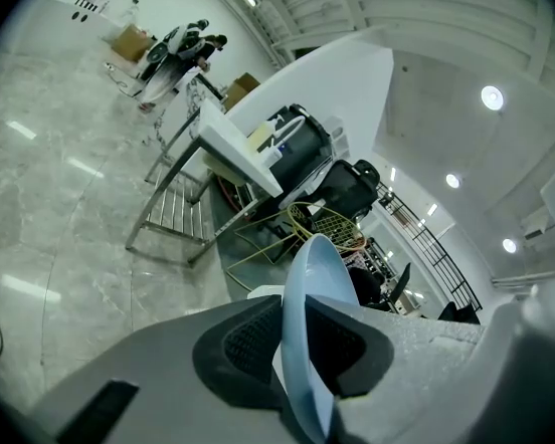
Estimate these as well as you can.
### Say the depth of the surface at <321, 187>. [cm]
128.3 cm

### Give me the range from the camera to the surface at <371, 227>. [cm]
485.8 cm

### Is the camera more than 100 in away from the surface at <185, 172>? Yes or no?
no

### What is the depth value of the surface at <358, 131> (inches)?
97.9 in

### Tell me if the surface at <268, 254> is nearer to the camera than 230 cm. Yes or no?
yes

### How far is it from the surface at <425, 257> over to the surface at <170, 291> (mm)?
5846 mm

